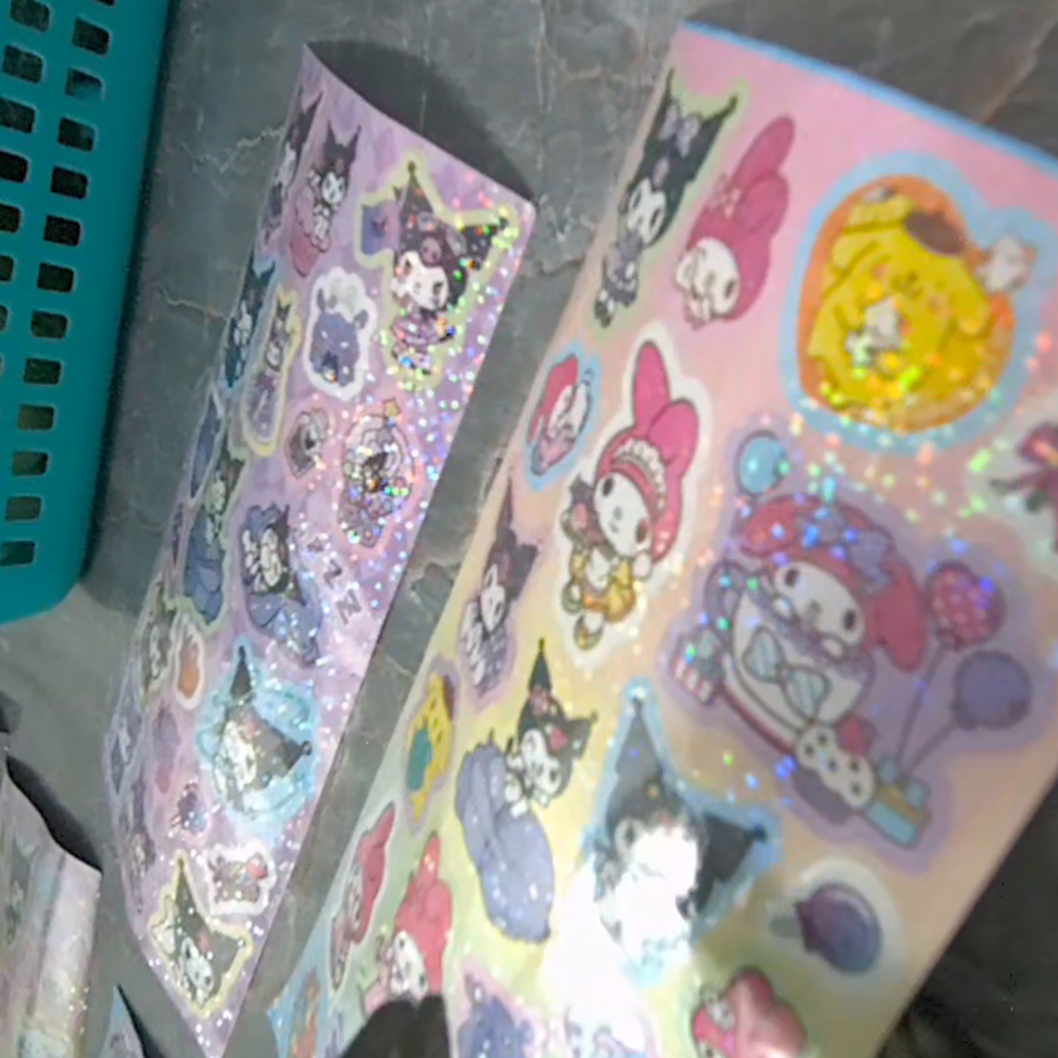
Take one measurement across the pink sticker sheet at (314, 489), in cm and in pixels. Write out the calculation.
Real size ~ 17.2 cm
Edge pixels: (168, 989), (418, 137)
Size in the image = sqrt((418 - 168)**2 + (989 - 137)**2) = 888 px
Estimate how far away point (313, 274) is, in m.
0.179
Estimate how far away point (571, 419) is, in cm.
13.3
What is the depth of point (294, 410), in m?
0.185
